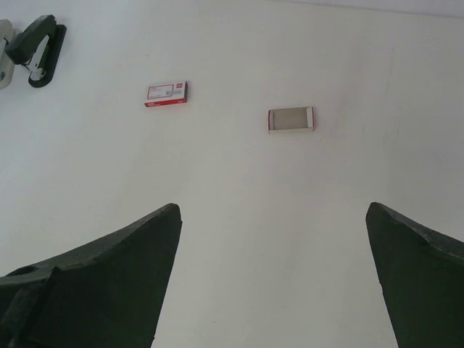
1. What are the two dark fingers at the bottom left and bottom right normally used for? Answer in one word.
Gripping
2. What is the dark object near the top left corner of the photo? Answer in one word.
Stapler
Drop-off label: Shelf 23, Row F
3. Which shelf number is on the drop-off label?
Shelf 23
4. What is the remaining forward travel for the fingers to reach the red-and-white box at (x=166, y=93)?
13.4 inches.
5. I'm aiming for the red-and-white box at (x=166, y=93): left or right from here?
Left.
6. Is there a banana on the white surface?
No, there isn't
